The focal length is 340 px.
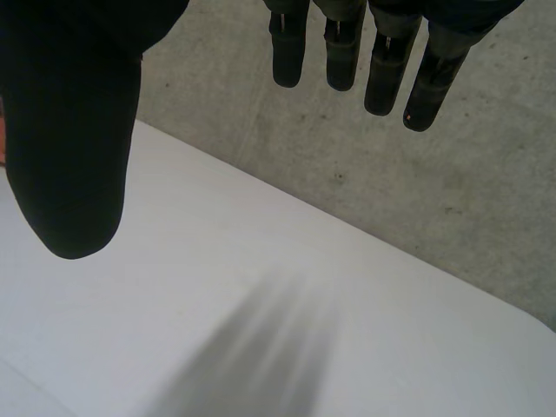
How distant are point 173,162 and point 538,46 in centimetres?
61.6

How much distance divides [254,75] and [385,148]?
28.8cm

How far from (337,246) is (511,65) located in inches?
15.44

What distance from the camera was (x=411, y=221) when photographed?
639 millimetres

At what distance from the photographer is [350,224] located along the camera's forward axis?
67.7 centimetres

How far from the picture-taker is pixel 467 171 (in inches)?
23.10

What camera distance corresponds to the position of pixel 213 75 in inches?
27.59

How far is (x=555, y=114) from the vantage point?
52.5cm

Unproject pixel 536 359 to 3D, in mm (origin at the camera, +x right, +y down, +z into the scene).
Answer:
(361, 212, 468)

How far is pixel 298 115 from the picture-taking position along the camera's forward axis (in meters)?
0.662

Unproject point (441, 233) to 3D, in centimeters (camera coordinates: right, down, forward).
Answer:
(30.6, 5.1, 62.6)

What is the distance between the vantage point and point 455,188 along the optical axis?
600 mm

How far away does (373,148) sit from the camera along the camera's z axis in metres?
0.631

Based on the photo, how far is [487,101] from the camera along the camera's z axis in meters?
0.551

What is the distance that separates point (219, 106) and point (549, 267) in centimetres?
67.5

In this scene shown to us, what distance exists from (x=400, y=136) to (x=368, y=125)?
2.37 inches

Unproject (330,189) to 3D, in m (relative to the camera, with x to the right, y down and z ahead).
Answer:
(0.110, -0.031, 0.677)

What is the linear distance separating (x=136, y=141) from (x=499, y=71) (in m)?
0.637
